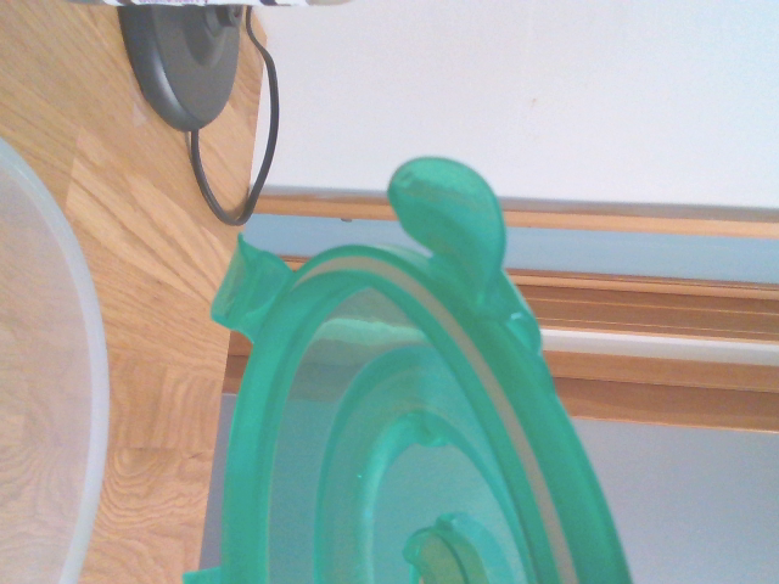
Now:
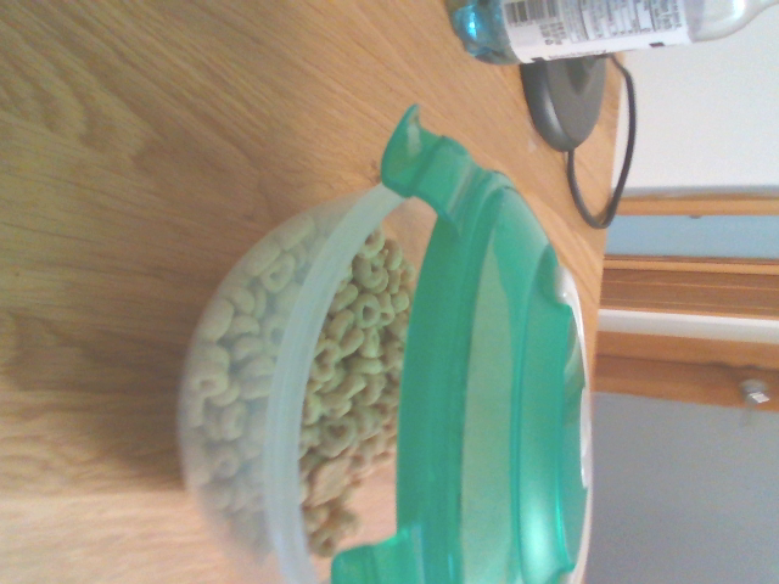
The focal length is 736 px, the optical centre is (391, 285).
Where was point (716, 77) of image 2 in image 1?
[359, 76]
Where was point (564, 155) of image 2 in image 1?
[186, 135]
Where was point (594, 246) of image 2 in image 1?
[228, 245]
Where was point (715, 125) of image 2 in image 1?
[359, 127]
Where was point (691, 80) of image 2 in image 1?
[336, 76]
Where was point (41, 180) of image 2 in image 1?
out of view
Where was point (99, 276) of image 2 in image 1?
out of view
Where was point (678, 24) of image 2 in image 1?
out of view
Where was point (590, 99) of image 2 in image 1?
[218, 74]
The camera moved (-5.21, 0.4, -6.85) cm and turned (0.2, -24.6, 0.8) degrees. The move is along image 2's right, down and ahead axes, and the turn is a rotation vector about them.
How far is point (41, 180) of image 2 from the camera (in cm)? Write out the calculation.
Match in image 1: out of view, so can't triangulate
Depth: about 21.9 cm
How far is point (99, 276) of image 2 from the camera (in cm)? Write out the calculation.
Match in image 1: out of view, so can't triangulate
Depth: about 23.7 cm
